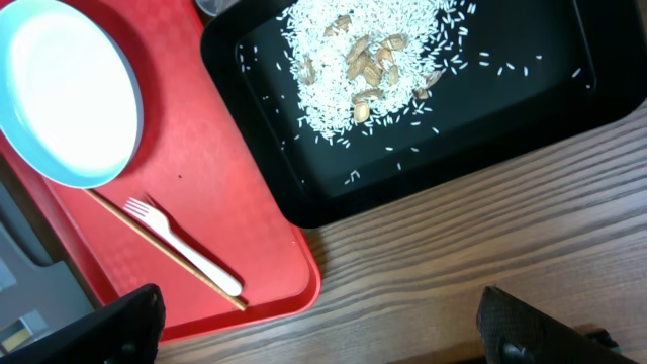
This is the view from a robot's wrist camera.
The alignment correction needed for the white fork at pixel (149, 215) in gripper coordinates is 19 cm left and 11 cm down.
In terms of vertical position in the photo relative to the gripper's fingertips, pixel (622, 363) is further down.
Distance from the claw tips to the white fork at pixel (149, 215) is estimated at 33 cm.
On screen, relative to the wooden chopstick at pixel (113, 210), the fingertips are lower.
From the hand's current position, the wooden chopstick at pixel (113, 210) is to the left.
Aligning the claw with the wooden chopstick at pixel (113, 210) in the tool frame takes 24 cm left and 11 cm down.
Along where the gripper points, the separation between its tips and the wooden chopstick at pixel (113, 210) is 25 cm.
